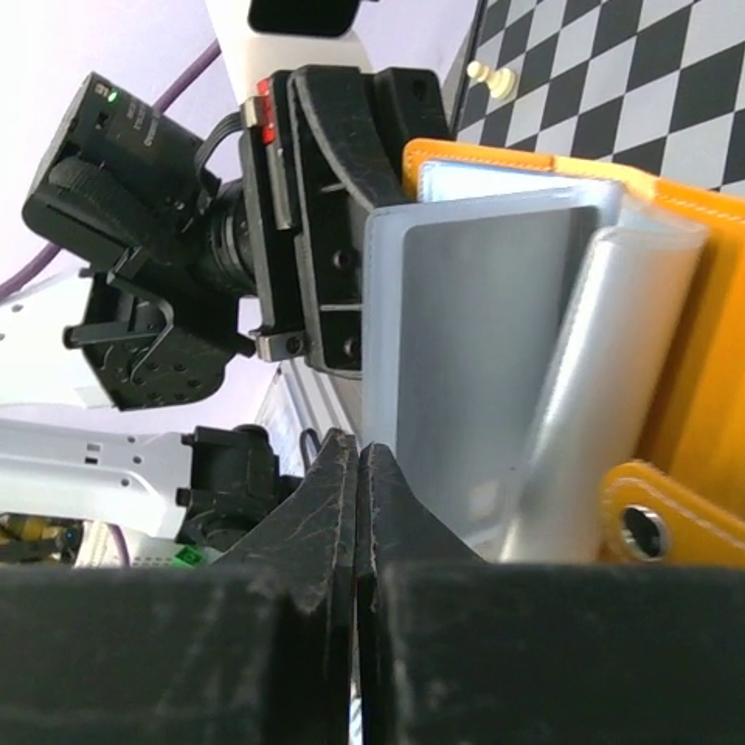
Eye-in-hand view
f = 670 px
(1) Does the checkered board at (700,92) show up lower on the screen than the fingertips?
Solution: no
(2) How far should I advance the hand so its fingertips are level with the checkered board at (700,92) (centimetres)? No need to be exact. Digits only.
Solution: 23
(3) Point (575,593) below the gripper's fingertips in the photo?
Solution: yes
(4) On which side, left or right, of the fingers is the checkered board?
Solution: right
